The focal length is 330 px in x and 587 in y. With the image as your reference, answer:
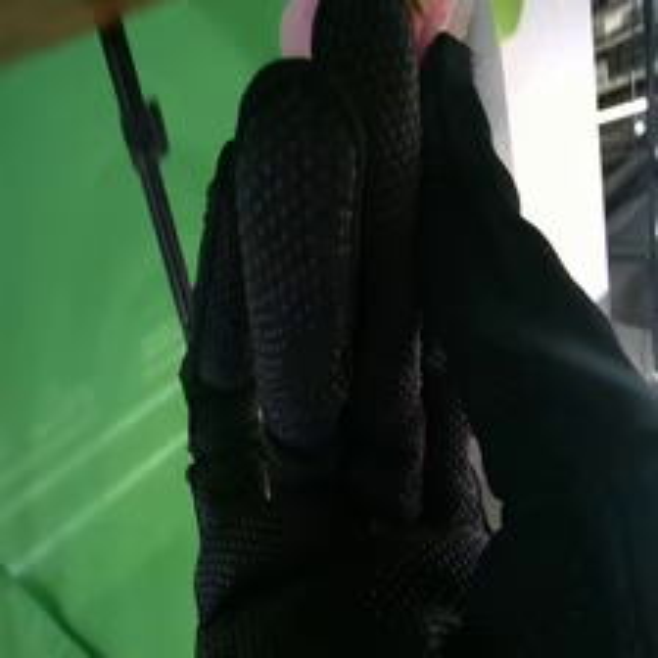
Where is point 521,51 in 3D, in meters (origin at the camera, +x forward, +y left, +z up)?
(2.475, -1.422, 1.167)

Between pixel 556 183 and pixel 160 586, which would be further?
pixel 556 183

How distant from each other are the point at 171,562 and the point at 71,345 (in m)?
0.534

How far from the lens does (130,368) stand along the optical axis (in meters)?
1.081

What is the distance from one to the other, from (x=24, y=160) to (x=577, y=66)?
3.505 m

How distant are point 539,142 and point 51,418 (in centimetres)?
314.2

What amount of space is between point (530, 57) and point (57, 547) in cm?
320.1

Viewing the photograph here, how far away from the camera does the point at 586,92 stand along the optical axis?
9.067 ft

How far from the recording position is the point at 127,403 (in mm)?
1090

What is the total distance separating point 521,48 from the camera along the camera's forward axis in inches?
97.37

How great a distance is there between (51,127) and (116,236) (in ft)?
0.746

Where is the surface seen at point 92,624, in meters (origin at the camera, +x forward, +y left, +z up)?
(1.114, 0.812, -0.567)

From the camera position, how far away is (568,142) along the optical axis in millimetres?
2741

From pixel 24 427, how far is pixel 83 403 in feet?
0.494

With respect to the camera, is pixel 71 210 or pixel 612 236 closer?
pixel 71 210

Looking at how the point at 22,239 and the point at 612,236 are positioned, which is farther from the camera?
the point at 612,236

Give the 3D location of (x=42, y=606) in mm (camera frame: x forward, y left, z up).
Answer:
(1054, 926, -503)

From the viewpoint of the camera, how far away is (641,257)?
338.7cm

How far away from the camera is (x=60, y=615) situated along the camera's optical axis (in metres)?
1.075

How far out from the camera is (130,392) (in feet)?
3.575

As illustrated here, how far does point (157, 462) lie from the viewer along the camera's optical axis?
1143 millimetres
